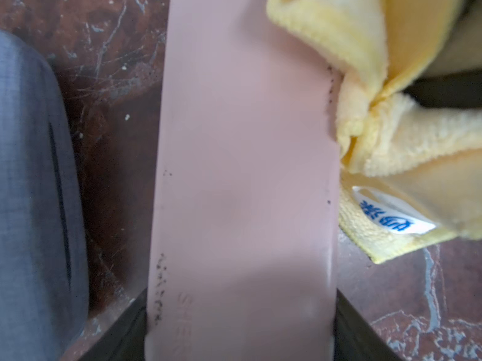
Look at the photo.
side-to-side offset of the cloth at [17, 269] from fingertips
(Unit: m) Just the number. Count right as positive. -0.099
